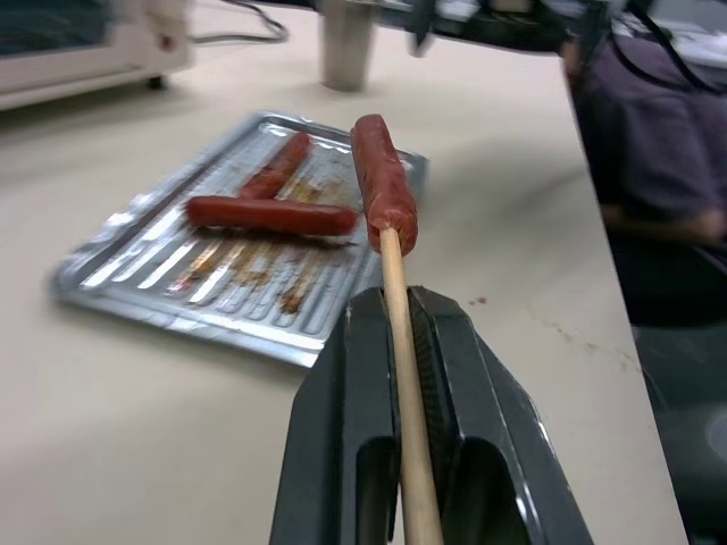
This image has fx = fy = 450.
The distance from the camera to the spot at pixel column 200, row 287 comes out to 19.7 centimetres.
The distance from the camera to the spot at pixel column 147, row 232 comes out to 22.3 centimetres.
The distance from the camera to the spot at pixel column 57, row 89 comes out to 28.9 centimetres.
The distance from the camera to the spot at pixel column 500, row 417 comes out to 6.1 centimetres.
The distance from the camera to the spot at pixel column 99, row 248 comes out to 20.9 centimetres.
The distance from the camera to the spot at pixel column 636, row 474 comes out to 16.2 centimetres.
